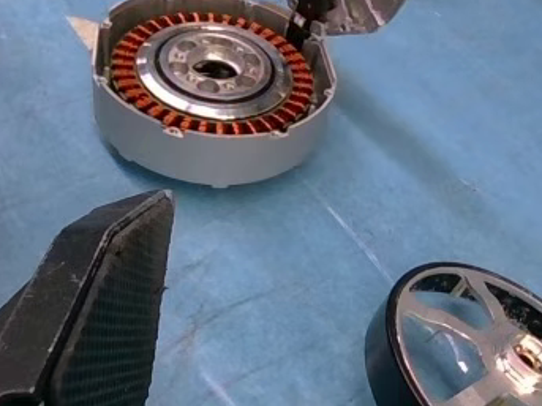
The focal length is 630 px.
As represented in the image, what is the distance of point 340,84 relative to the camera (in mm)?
304

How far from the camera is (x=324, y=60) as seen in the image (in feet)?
0.813

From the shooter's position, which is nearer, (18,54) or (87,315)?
(87,315)

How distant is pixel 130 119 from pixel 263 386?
9.8 cm

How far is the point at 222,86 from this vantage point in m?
0.231

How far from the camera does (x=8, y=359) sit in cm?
6.5

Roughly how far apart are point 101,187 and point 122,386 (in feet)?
0.512

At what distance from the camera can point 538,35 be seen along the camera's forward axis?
0.383 m

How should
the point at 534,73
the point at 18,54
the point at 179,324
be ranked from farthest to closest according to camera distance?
the point at 534,73 → the point at 18,54 → the point at 179,324

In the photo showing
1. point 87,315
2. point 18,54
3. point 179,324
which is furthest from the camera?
point 18,54

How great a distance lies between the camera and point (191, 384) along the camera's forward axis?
0.184 meters

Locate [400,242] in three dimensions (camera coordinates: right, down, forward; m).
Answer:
(0.050, 0.015, 0.240)

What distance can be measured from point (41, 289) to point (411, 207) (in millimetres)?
199

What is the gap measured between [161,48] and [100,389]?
0.186 meters

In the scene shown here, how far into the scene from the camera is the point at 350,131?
27.9cm

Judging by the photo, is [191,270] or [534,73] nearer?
[191,270]

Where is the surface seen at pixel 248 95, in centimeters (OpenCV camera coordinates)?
(-0.8, -4.0, 23.1)

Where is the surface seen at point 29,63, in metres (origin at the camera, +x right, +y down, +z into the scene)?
(-0.104, -0.060, 0.267)

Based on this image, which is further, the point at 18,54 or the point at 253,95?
the point at 18,54

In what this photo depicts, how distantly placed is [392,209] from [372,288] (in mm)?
43

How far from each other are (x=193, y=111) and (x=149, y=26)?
57mm

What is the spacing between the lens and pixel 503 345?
18.9cm

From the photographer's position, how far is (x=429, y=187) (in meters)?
0.264
